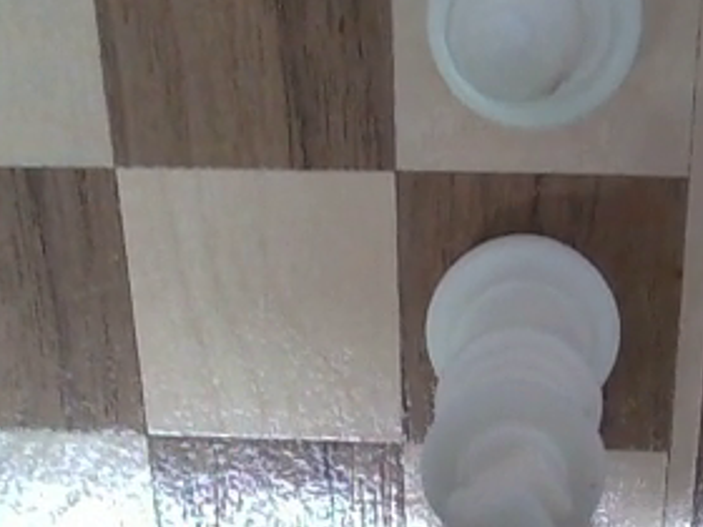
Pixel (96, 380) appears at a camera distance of 5 in.
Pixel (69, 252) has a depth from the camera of 4 in.
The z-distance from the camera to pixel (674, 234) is 4 in.
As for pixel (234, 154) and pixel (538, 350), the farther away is pixel (234, 154).
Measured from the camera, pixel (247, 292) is 4 in away.
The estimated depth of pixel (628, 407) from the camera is 4 in.
